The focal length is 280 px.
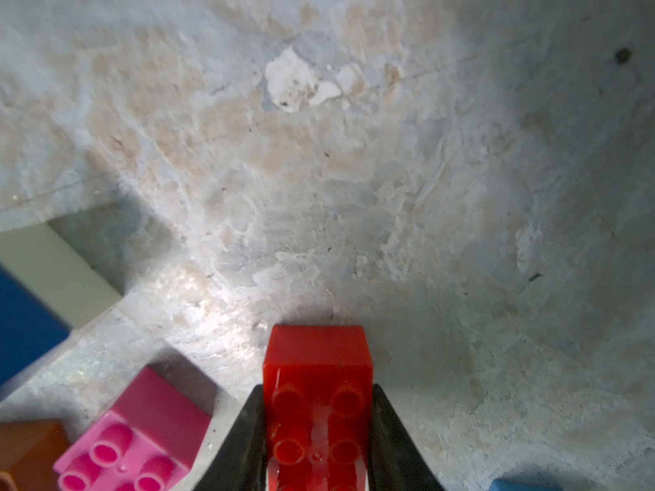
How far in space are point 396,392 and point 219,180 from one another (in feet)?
0.30

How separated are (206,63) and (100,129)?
0.04m

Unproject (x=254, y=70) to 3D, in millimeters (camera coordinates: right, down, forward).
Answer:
(-20, -44, 72)

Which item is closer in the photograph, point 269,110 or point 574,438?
point 269,110

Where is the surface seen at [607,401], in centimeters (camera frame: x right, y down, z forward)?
(10.3, 5.4, 10.9)

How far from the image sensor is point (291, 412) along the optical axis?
0.07 meters

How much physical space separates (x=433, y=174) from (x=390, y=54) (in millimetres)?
32

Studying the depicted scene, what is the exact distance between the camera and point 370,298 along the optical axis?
92 millimetres

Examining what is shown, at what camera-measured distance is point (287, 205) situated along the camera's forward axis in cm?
8.3

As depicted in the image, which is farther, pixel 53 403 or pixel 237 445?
pixel 53 403

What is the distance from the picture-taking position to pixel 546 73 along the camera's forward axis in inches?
3.01

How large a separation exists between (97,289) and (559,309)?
0.15 m

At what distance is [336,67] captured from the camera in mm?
73

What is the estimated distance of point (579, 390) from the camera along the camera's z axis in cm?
10.6

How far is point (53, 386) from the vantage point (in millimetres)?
95

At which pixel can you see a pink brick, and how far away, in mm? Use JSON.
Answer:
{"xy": [137, 434], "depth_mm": 80}

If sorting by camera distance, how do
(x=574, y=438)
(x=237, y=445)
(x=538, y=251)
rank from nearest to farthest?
1. (x=237, y=445)
2. (x=538, y=251)
3. (x=574, y=438)

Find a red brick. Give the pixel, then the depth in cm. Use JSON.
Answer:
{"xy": [318, 369], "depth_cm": 7.5}

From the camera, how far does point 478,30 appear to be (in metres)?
0.07
